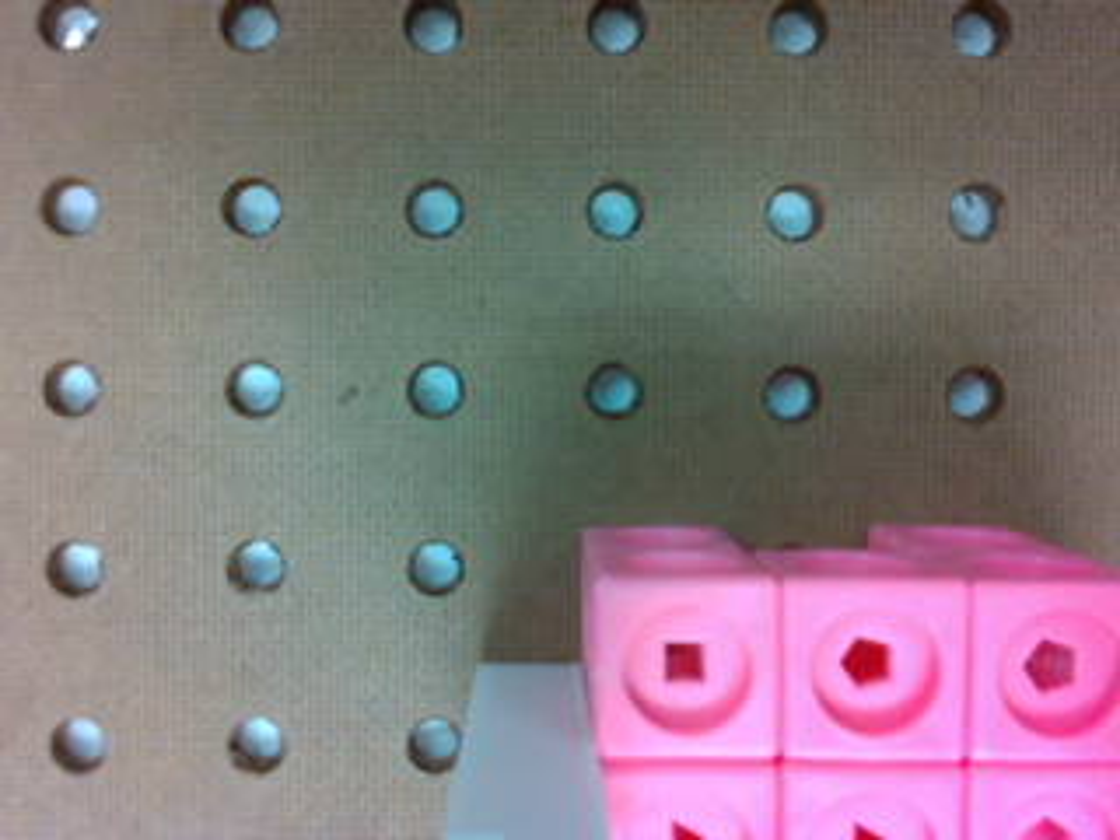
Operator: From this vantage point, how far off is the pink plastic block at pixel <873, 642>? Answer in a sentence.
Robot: The camera sees the pink plastic block at pixel <873, 642> at a depth of 0.111 m.
